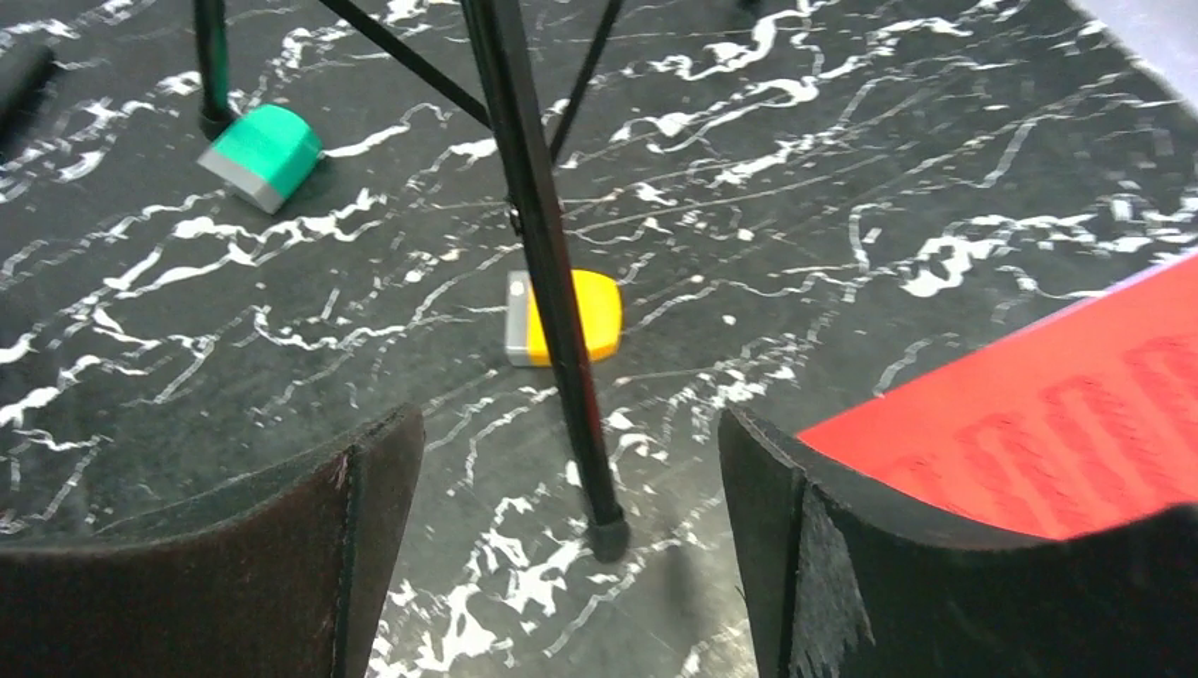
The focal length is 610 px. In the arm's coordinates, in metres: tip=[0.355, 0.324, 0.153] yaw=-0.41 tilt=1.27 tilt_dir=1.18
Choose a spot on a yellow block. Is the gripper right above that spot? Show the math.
Yellow block: at (596, 290)
Going straight down, the gripper lands at: (591, 484)
Error right in the image ~ 0.001 m
Error up in the image ~ 0.094 m
Image right, in the arm's axes = (cos(yaw), sin(yaw)) = (cos(-0.41), sin(-0.41)) = (0.917, -0.399)
Image up, in the arm's axes = (-sin(yaw), cos(yaw)) = (0.399, 0.917)
Move = error right * image right + error up * image up = 0.001 * (0.917, -0.399) + 0.094 * (0.399, 0.917) = (0.038, 0.086) m
New position = tip + move = (0.355, 0.324) + (0.038, 0.086) = (0.393, 0.410) m
Distance to move = sqrt(0.038**2 + 0.086**2) = 0.094 m
Lined up (within 0.02 m)? 0.094 >= 0.02, so no
